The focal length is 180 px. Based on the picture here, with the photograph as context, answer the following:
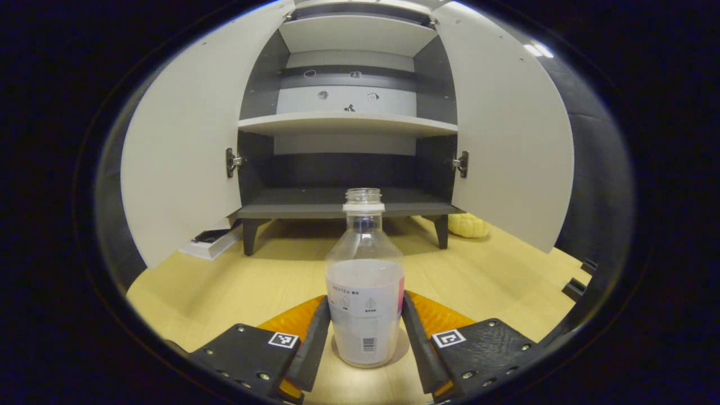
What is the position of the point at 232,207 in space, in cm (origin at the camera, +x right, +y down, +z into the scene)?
(-25.1, 0.3, 28.6)

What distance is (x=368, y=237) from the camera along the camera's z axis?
4.74 inches

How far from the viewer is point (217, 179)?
9.33 inches

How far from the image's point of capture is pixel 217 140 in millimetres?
221

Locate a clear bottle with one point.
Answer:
(364,292)

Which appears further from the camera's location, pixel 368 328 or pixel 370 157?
pixel 370 157

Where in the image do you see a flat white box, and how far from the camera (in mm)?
(212, 248), 320 mm

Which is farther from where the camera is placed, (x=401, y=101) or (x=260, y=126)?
(x=401, y=101)

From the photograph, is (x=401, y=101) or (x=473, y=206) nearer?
(x=473, y=206)

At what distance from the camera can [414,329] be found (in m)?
0.079

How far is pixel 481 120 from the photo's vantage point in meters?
0.249

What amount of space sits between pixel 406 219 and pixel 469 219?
0.732ft

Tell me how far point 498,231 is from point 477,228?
17.1 cm

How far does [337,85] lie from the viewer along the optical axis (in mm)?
500

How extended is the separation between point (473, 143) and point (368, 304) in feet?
1.177

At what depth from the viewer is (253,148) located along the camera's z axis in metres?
0.371

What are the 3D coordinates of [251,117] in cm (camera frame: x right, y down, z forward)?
(-27.4, -25.4, 33.8)

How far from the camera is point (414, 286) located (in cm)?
29.7

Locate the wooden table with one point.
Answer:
(236, 281)

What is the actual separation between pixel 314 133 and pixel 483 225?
582 millimetres
